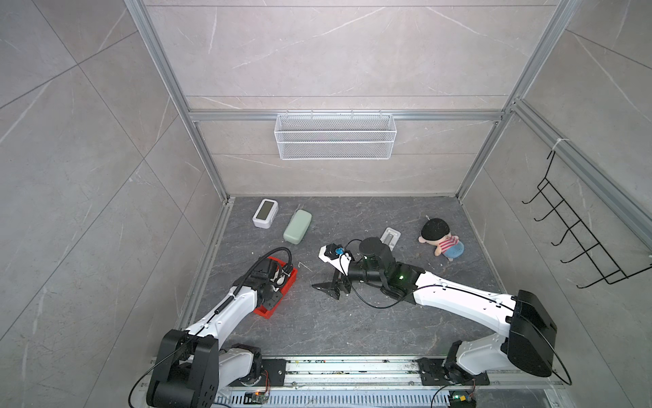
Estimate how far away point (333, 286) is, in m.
0.626
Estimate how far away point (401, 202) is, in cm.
121.8
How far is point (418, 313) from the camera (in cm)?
87.0
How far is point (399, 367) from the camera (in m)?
0.764
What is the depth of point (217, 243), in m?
1.079
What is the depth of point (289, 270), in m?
0.810
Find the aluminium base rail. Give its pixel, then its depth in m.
(256, 381), 0.723 m
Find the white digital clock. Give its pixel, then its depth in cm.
(267, 211), 111.6 cm
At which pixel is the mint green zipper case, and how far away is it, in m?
(294, 233), 1.047 m
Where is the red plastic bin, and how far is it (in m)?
(260, 311), 0.811 m
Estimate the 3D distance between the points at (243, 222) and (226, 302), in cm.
63.5
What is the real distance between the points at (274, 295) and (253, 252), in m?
0.293
